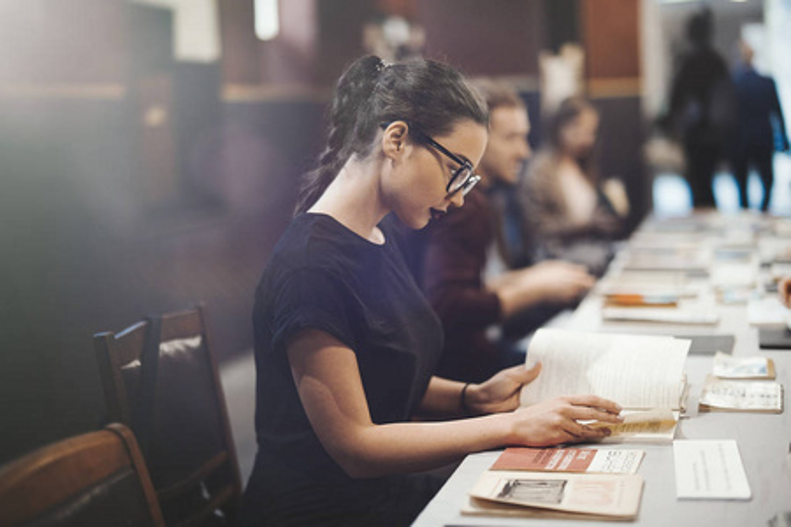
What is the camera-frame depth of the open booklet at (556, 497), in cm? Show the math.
Edge pixels: (468, 493), (641, 498)
Actual size across the view: about 22.7 cm
Size in the image = sqrt((641 - 468)^2 + (498 - 493)^2) = 173 px
Focal length: about 860 px
Distance from the camera = focal length * actual size / size in the image = 860 * 22.7 / 173 = 112.8 cm
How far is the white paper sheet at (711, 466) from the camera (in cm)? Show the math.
Edge pixels: (674, 476), (747, 476)
Actual size across the view: about 10.2 cm
Size in the image = 747 - 674 = 73 px
Distance from the camera = focal length * actual size / size in the image = 860 * 10.2 / 73 = 120.2 cm
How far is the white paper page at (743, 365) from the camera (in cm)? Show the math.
Edge pixels: (712, 364), (774, 371)
Actual size across the view: about 12.3 cm
Size in the image = sqrt((774 - 712)^2 + (371 - 364)^2) = 62 px
Distance from the camera = focal length * actual size / size in the image = 860 * 12.3 / 62 = 170.6 cm
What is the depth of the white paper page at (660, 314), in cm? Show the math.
Edge pixels: (602, 312), (719, 317)
Actual size across the view: about 30.5 cm
Size in the image = sqrt((719 - 602)^2 + (317 - 312)^2) = 117 px
Distance from the camera = focal length * actual size / size in the image = 860 * 30.5 / 117 = 224.2 cm
